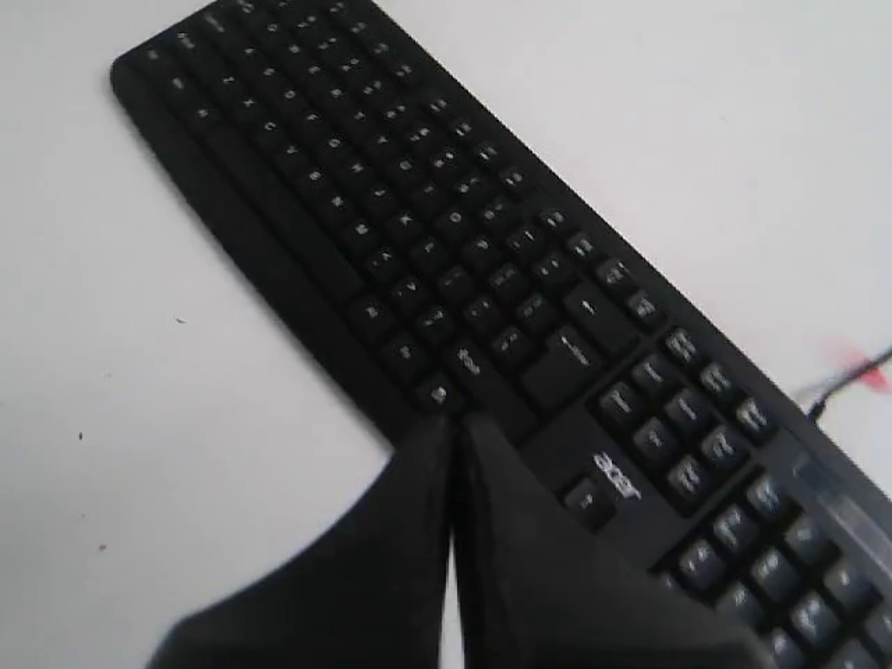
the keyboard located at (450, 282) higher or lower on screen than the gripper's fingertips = higher
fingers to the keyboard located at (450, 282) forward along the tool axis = 7.8 inches
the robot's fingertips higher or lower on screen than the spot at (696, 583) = higher
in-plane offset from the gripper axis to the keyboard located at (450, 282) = 0.1 inches right and 1.0 inches down
